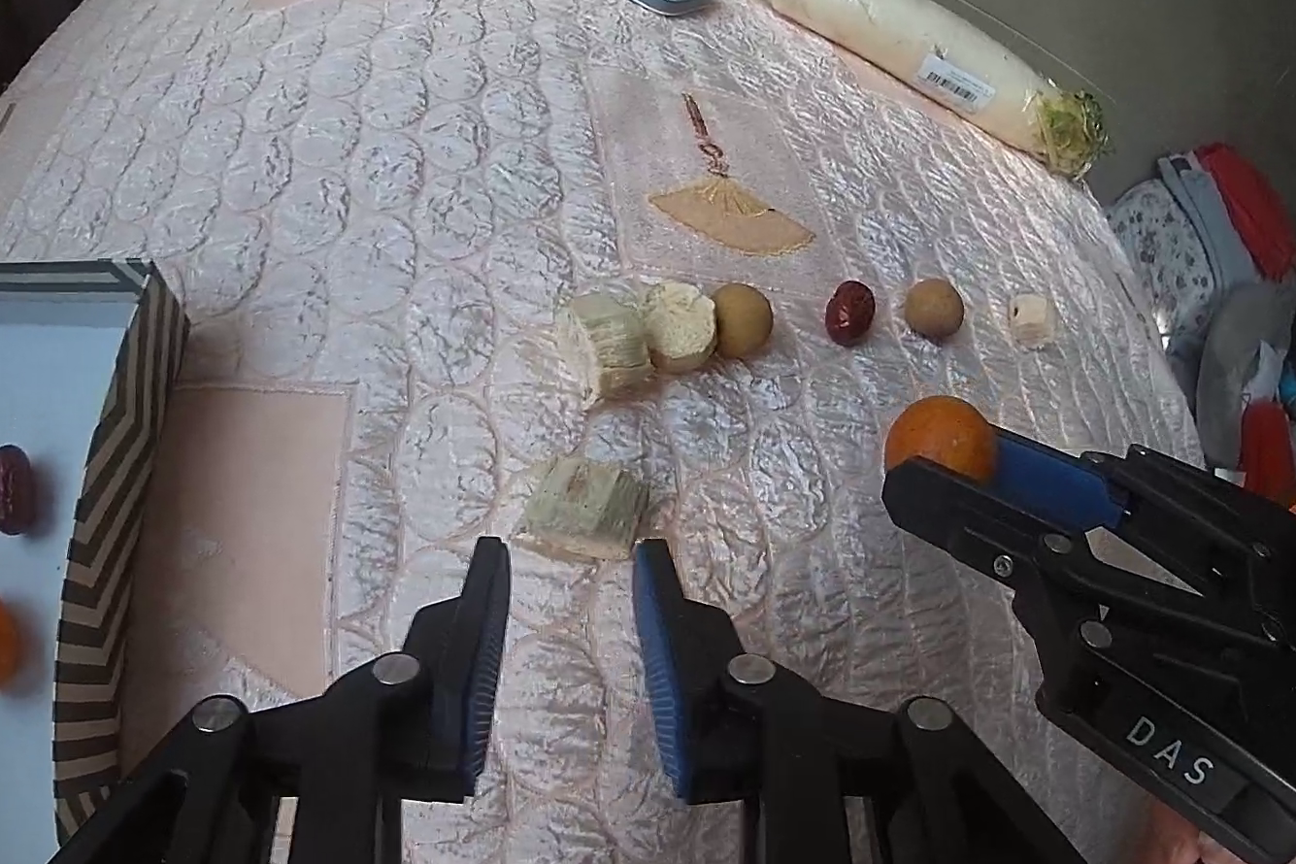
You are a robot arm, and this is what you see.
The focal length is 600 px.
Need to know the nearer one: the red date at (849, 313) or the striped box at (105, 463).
The striped box

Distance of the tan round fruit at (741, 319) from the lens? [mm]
190 mm

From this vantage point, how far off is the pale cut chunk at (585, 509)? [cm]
16.8 cm

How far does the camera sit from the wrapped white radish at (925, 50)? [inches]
11.5 in

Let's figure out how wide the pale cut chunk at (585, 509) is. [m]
0.033 m

